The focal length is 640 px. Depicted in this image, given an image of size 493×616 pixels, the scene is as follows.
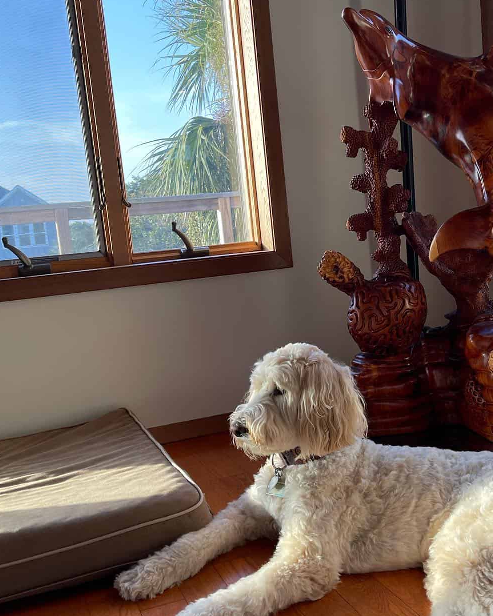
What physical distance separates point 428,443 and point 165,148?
1814 mm

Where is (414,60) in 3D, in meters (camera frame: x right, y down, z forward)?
(0.58, -0.85, 2.16)

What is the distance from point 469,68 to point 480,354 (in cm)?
96

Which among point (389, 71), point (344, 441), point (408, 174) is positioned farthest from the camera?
point (408, 174)

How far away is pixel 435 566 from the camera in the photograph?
1.45 m

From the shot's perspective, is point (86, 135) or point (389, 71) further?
point (86, 135)

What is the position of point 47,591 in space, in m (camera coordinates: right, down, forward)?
(-0.54, 0.77, 1.76)

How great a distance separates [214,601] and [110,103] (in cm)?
221

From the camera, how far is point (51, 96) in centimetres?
288

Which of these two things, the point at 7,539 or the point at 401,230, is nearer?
the point at 7,539

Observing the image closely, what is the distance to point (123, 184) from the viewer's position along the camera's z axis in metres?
2.95

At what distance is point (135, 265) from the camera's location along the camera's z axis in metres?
2.90

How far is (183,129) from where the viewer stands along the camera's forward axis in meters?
3.11

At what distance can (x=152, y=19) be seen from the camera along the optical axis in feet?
9.94

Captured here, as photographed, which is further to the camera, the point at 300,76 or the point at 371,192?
the point at 300,76

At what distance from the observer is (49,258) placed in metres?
2.90

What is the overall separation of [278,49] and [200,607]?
2504mm

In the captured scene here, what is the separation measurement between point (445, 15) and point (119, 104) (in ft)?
5.62

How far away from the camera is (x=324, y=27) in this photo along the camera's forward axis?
3.12m

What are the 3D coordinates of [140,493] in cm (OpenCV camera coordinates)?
(-32, 55, 192)

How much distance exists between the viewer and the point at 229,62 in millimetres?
3173

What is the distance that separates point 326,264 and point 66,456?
123 centimetres

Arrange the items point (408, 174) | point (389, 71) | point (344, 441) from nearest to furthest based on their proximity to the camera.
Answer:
point (344, 441) < point (389, 71) < point (408, 174)
